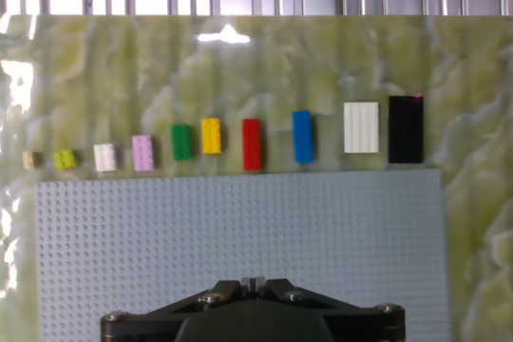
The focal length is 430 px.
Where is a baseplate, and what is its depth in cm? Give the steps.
Pixel: (142, 238)
Edges: (37, 266), (445, 255)
Size in the image = sqrt((445 - 37)^2 + (266 - 255)^2) = 408 px
Physical size: about 38.0 cm
Distance from the camera = focal length * physical size / size in the image = 430 * 38.0 / 408 = 40.0 cm
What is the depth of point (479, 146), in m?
0.414
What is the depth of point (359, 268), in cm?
40.5
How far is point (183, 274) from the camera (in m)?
0.400
